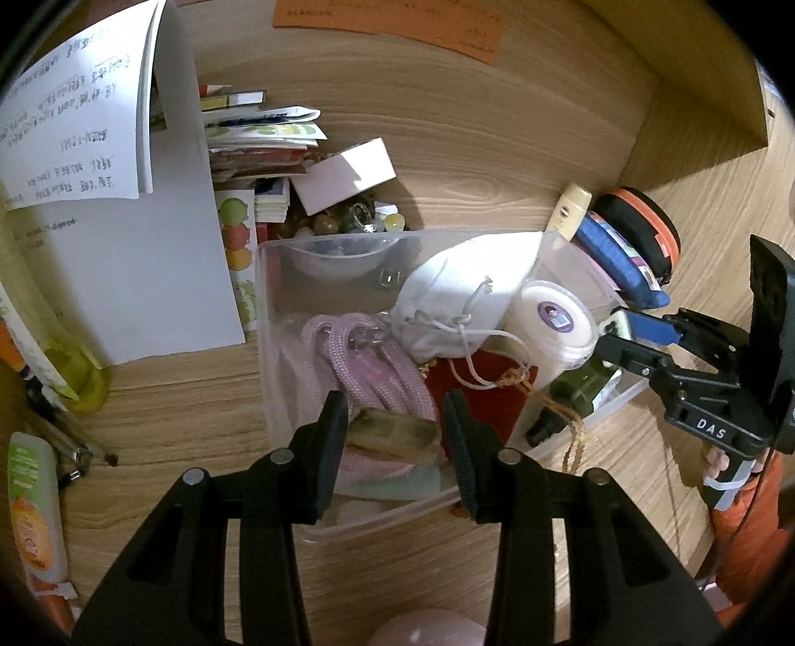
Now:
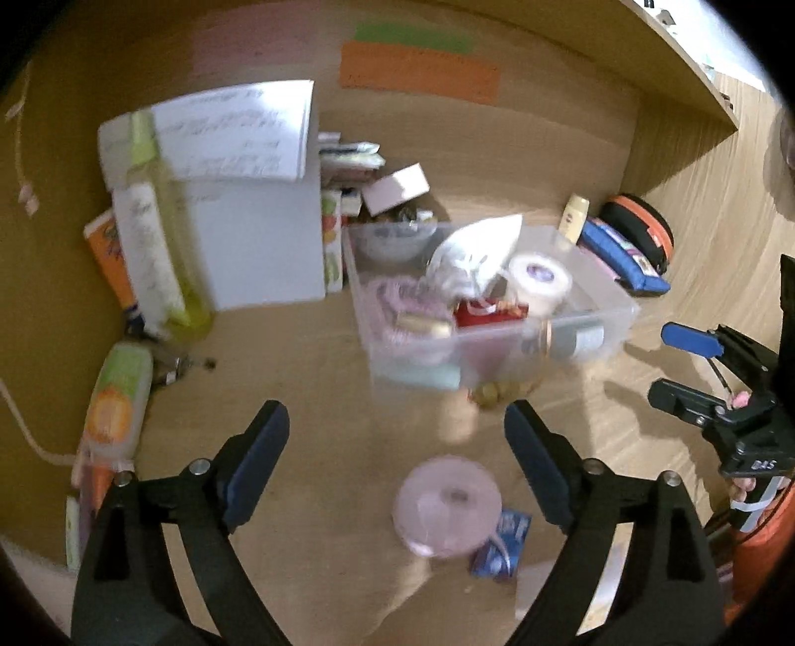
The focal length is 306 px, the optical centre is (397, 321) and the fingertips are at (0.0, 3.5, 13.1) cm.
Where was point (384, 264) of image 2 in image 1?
[328, 281]
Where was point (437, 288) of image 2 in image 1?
[406, 344]
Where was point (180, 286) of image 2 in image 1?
[52, 358]
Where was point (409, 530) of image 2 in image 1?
out of view
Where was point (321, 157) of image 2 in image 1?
[223, 134]
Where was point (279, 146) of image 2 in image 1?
[107, 141]
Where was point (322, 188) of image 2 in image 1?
[220, 186]
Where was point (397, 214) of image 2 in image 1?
[346, 211]
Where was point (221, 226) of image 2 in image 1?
[90, 261]
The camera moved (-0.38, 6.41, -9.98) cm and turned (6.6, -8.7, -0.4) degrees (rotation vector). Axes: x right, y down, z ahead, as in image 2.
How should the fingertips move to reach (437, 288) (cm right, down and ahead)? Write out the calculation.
Match in image 1: (406, 344)
Lens distortion: small
Corrected for the turn = (406, 344) rotated by (-6.6, 8.7, 0.4) degrees = (453, 381)
Shift in y = 381 - 288 = 93 px
Pixels from centre = 381 - 321 = 60 px
Depth = (focal length · move down - pixels from centre · move ahead) / shift = (306 · 6.41 - 60 · (-9.98)) / 93 = (1961.46 - (-598.8)) / 93 = 2560.26 / 93 = 27.5 cm
Right of the camera = (x - centre x) · depth / focal length = (437 - 397) · 27.5 / 306 = 3.6 cm
Down from the camera = (y - centre y) · depth / focal length = (288 - 321) · 27.5 / 306 = -3.0 cm
From the fingertips = (right, down, depth) - fingertips = (3.6, -3.0, 27.5) - (0.0, 3.5, 13.1) = (3.6, -6.5, 14.4) cm
If I closed now, would that point be between the fingertips? no
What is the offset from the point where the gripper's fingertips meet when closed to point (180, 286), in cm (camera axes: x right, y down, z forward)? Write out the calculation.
Match in image 1: (52, 358)
Lens distortion: too large to triangulate
Depth ≈ 21.8 cm
Right of the camera ≈ -19.1 cm
Down from the camera ≈ -3.1 cm
From the fingertips = (right, down, depth) - fingertips = (-19.1, -3.1, 21.8) - (0.0, 3.5, 13.1) = (-19.1, -6.6, 8.7) cm
If I closed now, would that point be between the fingertips? no
